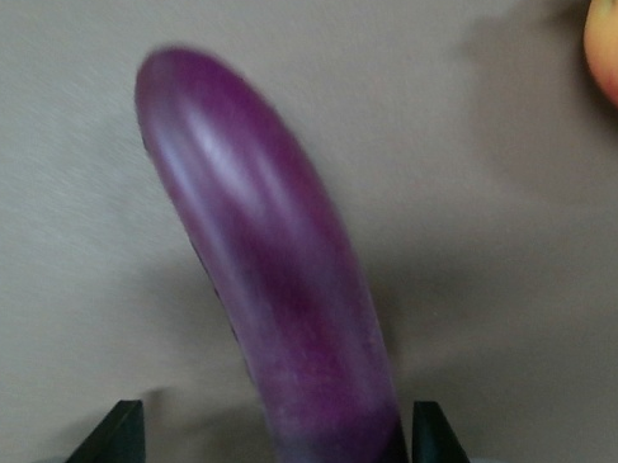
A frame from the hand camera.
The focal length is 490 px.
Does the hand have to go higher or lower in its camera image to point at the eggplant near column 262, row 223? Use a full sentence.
As shown by the wrist cam, the gripper reaches the eggplant in aim by moving up.

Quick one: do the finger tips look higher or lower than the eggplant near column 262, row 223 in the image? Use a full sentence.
In the image, the finger tips appear lower than the eggplant near column 262, row 223.

